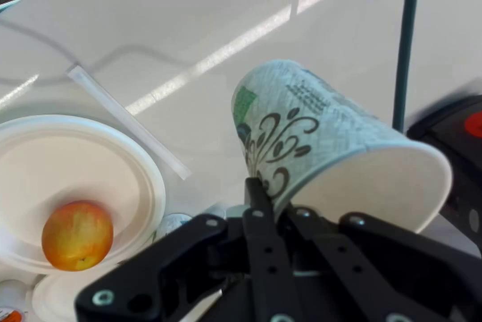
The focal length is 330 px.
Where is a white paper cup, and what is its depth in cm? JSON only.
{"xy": [334, 163], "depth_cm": 12.0}
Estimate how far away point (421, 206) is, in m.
0.16
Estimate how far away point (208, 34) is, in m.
0.32
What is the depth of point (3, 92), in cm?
30.8
